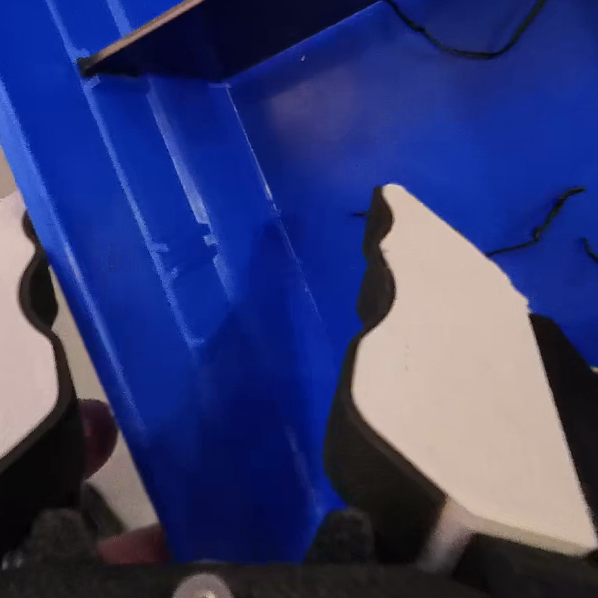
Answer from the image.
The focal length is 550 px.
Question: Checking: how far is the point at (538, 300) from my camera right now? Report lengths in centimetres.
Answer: Somewhere near 17.6 cm.

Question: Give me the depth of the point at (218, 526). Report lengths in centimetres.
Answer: Approximately 11.9 cm.

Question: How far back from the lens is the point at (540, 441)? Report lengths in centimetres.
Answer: Its depth is about 7.6 cm.

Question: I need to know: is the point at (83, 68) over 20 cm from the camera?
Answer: No.

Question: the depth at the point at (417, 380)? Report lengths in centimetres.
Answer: 8.1 cm from the camera.

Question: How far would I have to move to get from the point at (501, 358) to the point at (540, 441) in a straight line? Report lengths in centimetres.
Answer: About 1.4 cm.

